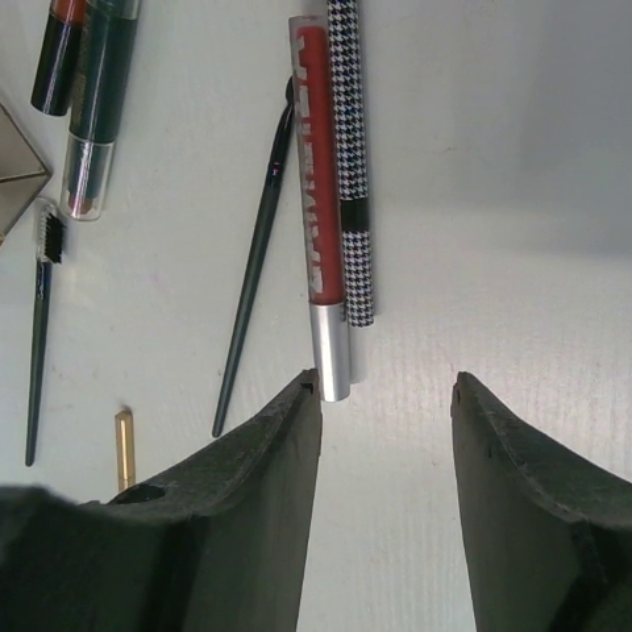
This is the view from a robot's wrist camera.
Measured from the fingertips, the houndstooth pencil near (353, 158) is 3.1 inches away.
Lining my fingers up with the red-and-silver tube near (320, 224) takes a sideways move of 0.9 inches to the left.
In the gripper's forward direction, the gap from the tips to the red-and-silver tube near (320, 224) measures 2.5 inches.
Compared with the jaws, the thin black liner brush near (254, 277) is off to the left.
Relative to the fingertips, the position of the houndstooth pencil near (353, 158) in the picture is higher.
